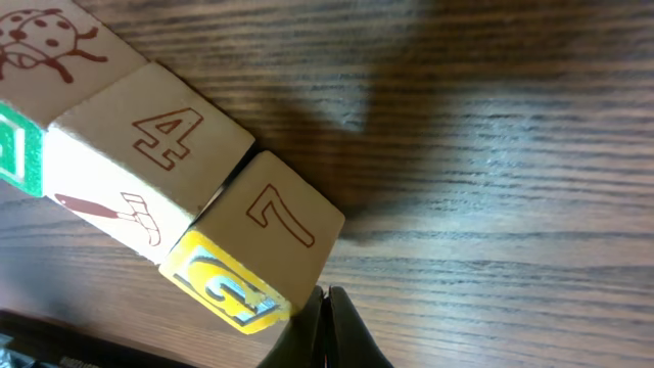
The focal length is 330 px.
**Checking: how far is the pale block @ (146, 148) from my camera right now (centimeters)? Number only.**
6.9

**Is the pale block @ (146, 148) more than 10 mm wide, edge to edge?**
yes

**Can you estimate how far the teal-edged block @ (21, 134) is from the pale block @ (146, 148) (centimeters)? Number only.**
2.4

